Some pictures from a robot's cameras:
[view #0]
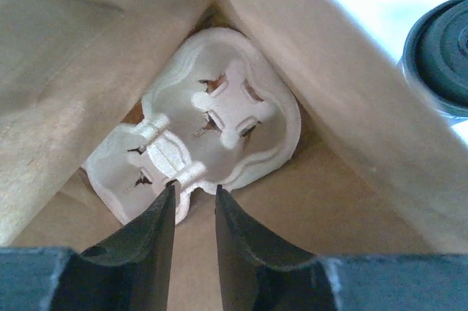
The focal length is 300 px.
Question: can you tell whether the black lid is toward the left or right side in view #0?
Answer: Right

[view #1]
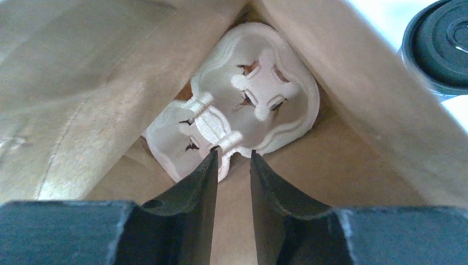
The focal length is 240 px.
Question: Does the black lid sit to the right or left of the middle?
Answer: Right

